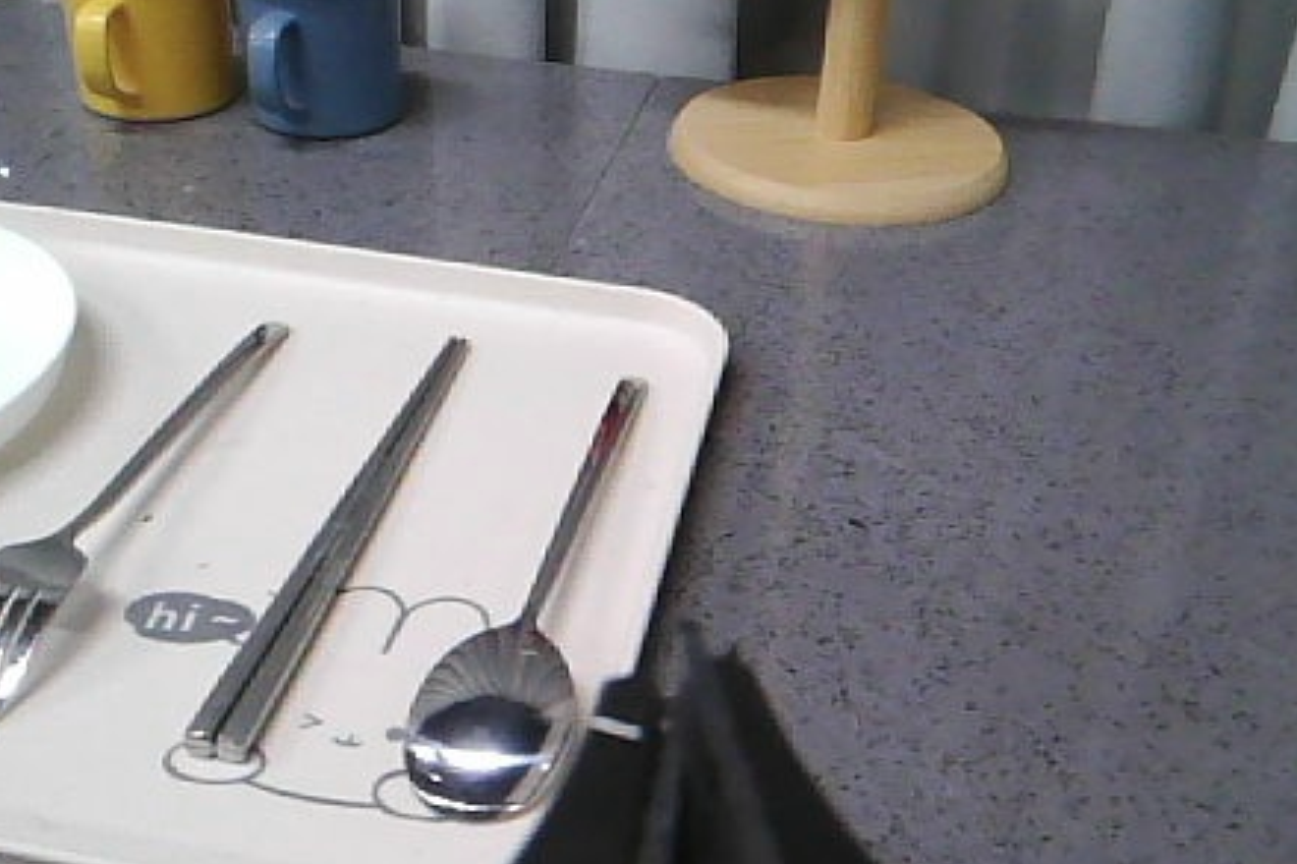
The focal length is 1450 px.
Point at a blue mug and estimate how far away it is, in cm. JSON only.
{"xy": [316, 4], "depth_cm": 60.0}
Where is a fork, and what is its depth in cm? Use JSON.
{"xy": [13, 594], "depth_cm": 34.3}
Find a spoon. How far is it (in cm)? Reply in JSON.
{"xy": [493, 720], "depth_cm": 32.7}
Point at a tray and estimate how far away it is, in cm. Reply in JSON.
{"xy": [316, 838], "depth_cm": 30.4}
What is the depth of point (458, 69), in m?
0.718
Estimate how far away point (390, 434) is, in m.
0.431
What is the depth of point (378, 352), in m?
0.475
